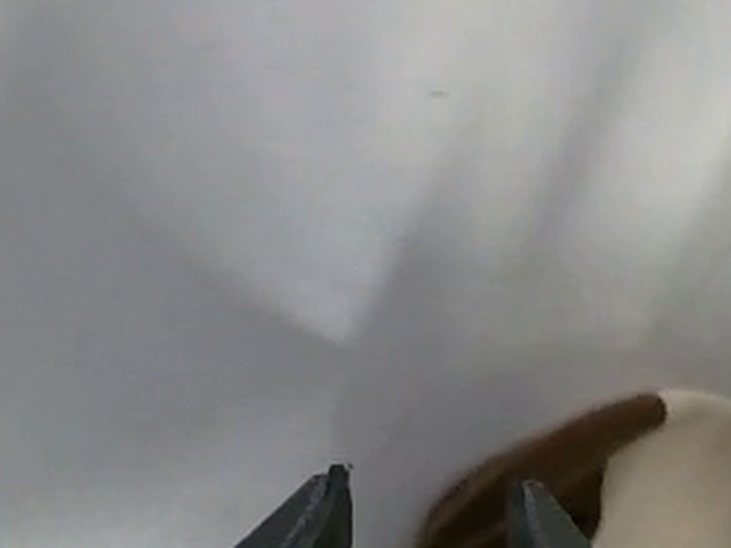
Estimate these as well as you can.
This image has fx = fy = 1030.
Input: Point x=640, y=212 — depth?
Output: 193 mm.
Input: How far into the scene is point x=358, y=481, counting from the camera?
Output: 181 mm.
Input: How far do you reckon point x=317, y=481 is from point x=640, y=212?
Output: 90 mm.
